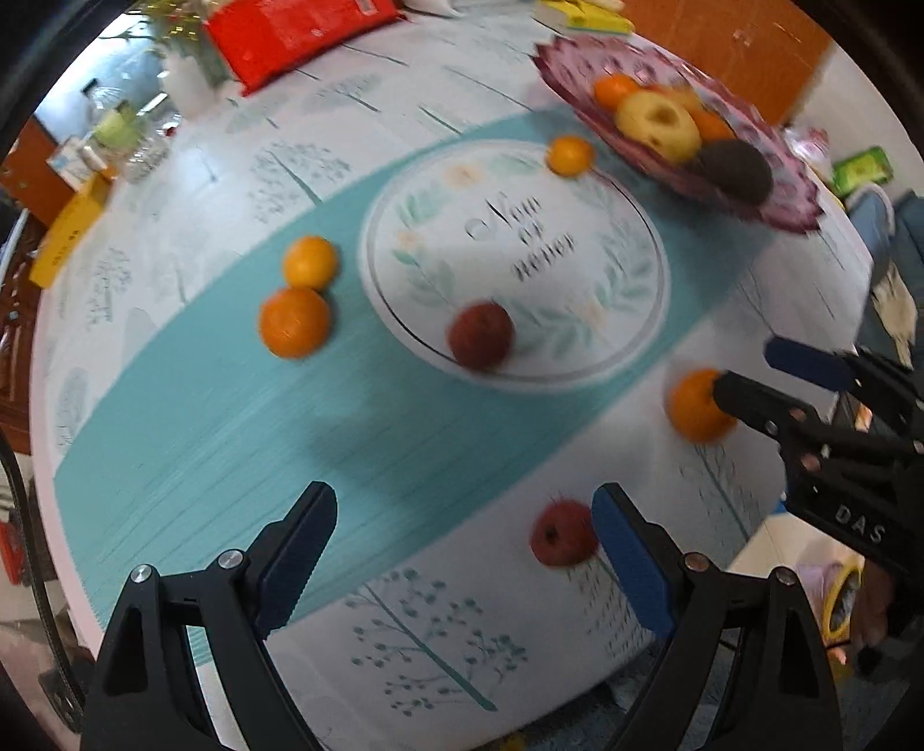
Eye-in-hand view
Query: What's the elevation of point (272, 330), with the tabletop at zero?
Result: 30 mm
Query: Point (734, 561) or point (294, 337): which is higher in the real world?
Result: point (294, 337)
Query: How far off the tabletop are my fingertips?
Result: 42 mm
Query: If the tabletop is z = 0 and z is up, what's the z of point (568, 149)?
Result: 25 mm
